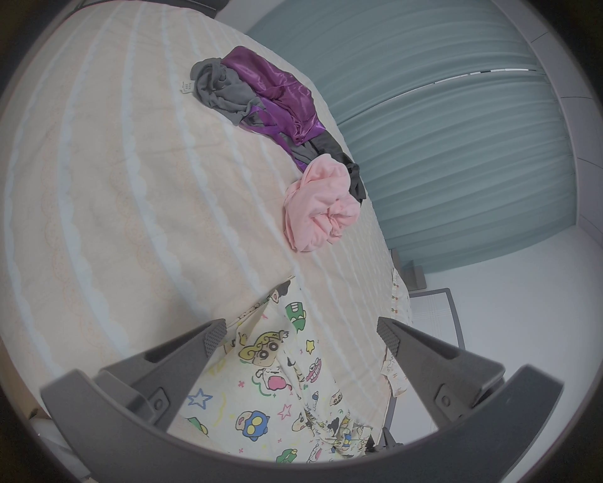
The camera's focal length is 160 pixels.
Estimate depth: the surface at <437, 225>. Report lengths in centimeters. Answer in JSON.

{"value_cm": 119.9}

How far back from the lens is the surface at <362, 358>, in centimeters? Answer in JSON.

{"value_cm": 40.6}

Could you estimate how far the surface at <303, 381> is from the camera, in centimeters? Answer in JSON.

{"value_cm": 17.8}

